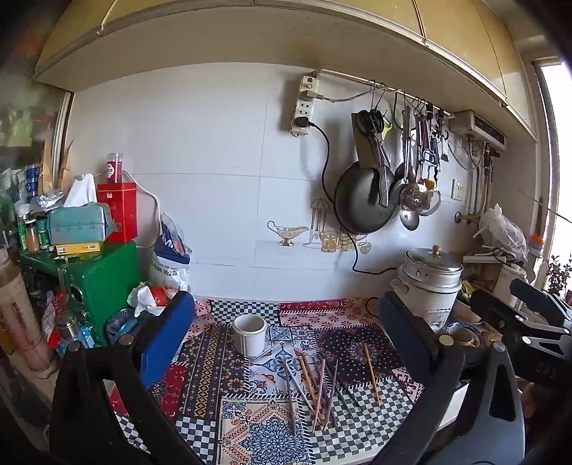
### What's nearer the camera in this picture, pixel [370, 88] or pixel [451, 146]?
Pixel [370, 88] sits closer.

### What's nearer the camera in this picture, pixel [450, 197] or pixel [113, 131]?
Pixel [113, 131] sits closer.

### What's nearer the camera in this picture, pixel [123, 254] or pixel [181, 370]?
Pixel [181, 370] sits closer.

### How far does pixel [451, 146] sit from pixel [181, 370] (mm)?
They're about 1239 mm apart.

### What's the depth of pixel [237, 70] in this frame (mm)?
562 mm or so.

